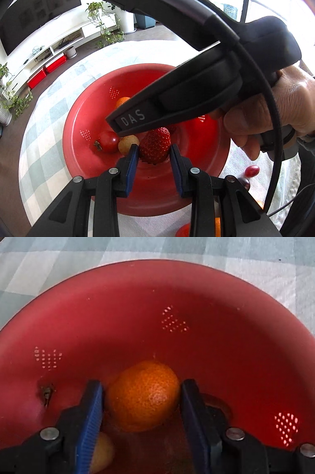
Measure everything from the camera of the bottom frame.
Along the camera's viewing axis, the orange mandarin at column 144, row 399 is 11.1cm out.
The real width of the orange mandarin at column 144, row 399 is roughly 3.8cm.
